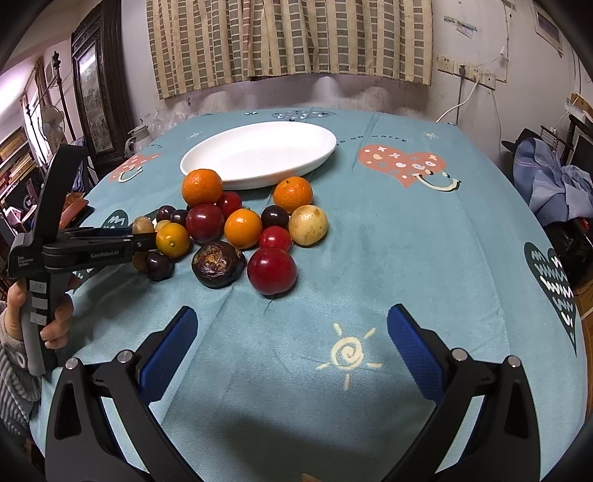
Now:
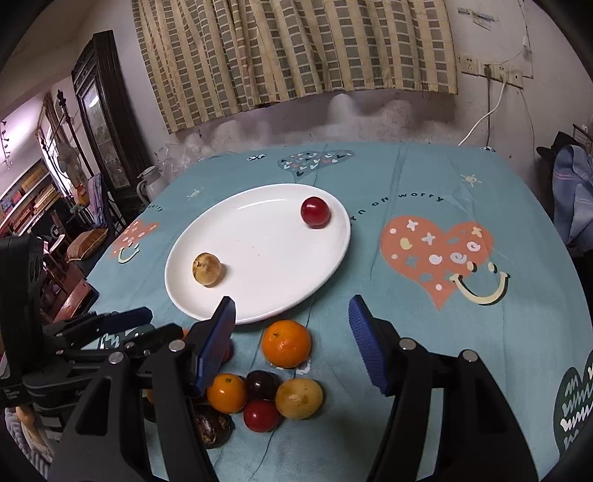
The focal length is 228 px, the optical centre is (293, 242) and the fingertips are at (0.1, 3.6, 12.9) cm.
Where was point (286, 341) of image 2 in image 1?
[296, 186]
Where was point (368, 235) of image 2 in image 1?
[348, 152]
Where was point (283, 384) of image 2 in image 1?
[296, 210]
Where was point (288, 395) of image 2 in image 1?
[301, 213]
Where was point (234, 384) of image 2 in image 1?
[251, 215]
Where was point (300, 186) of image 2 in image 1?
[294, 123]
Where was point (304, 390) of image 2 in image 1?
[315, 209]
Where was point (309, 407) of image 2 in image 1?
[321, 220]
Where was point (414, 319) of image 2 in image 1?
[386, 189]
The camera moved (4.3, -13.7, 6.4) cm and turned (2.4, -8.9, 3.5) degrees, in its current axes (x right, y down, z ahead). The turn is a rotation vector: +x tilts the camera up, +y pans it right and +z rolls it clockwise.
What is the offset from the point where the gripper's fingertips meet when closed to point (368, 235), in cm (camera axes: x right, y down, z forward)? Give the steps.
Same point in image 1: (348, 152)
Lens distortion: too large to triangulate
Depth by eye ~ 28.2 cm
Right of the camera ~ 9.7 cm
Down from the camera ~ -0.9 cm
Offset = (right, down, depth) - fingertips = (9.7, -0.9, 28.2) - (0.1, 3.6, 12.9) = (9.6, -4.5, 15.3) cm
Between the fingers? no
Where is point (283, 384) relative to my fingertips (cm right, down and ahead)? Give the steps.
Same point in image 1: (296, 210)
Lens distortion: too large to triangulate
Depth by eye ~ 15.5 cm
Right of the camera ~ -0.8 cm
Down from the camera ~ 11.2 cm
Offset = (right, down, depth) - fingertips = (-0.8, 11.2, 15.5) - (0.1, 3.6, 12.9) = (-0.9, 7.6, 2.6) cm
Between the fingers? no
